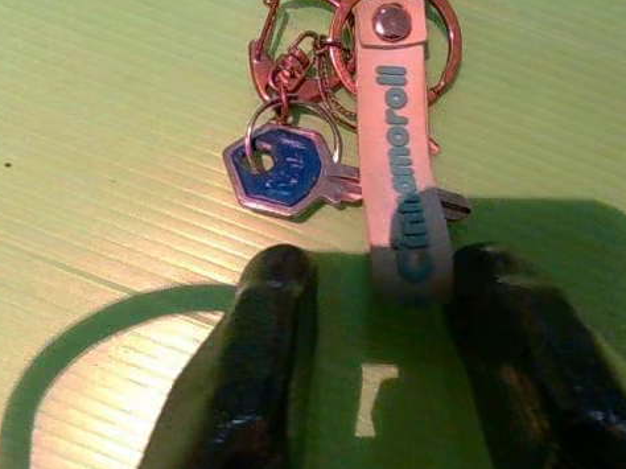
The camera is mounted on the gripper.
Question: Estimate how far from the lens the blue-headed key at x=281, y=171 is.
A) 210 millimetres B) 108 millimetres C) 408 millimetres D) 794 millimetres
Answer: B

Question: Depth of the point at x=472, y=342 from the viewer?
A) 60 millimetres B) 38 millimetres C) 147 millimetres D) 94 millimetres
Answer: D

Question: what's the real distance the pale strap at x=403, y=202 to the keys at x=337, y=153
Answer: 19 millimetres.

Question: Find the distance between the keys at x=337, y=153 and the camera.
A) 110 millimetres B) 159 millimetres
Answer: A

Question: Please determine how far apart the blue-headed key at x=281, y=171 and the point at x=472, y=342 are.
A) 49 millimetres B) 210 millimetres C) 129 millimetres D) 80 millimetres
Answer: A

